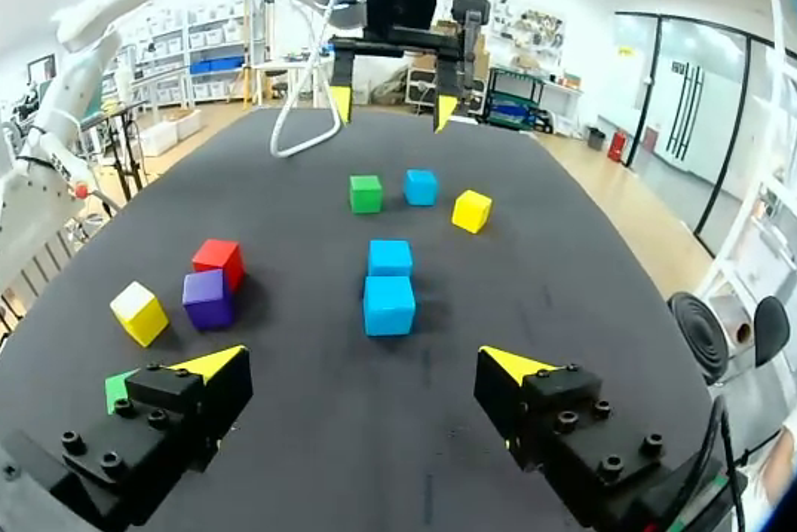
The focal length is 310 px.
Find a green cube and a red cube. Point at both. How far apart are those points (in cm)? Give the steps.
Green cube: at (362, 186), depth: about 32.2 cm
Red cube: at (218, 253), depth: about 22.0 cm
Gap across the image: about 12.6 cm
Depth gap = 32.2 - 22.0 = 10.2 cm
Distance = sqrt(gap across the image^2 + depth gap^2) = sqrt(12.6^2 + 10.2^2) = 16.2 cm
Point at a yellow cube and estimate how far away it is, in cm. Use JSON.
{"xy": [138, 311], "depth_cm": 16.4}
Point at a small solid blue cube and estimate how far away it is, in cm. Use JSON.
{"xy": [419, 182], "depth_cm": 34.0}
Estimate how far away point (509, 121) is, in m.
3.709
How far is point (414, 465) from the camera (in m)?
0.138
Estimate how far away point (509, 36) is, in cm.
345.1
